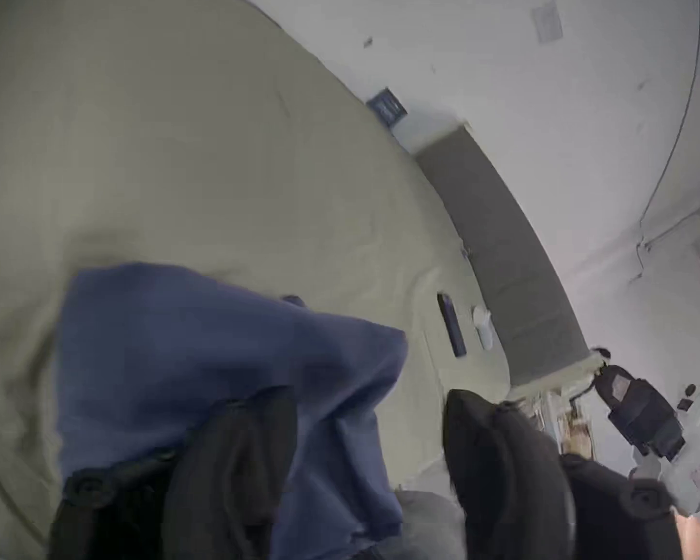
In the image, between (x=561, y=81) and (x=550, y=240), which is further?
(x=550, y=240)

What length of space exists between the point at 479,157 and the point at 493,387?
37.22 inches

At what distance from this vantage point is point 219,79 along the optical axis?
10.66 inches

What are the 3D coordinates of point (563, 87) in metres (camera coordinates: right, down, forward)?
(1.171, -1.091, 0.954)

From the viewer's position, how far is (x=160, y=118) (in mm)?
184

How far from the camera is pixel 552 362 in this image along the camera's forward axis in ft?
2.233

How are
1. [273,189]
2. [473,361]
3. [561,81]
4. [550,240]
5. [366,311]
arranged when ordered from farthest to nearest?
[550,240], [561,81], [473,361], [366,311], [273,189]

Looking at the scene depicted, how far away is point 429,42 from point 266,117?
985 millimetres

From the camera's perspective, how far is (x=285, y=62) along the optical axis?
0.504 m

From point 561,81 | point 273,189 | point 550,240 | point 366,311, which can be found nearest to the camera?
point 273,189

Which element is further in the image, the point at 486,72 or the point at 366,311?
the point at 486,72

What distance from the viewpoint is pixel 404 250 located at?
21.15 inches

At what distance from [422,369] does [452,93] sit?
1267 mm

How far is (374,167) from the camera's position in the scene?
61.7 cm

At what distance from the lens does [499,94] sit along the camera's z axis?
104.2 centimetres

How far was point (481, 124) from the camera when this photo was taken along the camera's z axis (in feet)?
3.981

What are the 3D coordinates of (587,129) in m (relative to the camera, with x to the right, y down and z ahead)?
(1.623, -1.052, 1.213)

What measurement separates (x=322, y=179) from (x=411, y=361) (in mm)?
297

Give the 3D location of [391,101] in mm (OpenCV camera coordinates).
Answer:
(176, -810, 1063)

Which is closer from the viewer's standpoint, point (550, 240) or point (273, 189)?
point (273, 189)

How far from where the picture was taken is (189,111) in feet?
0.706

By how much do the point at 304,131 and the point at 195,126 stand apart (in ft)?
0.725

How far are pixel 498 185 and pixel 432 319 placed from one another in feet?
2.533
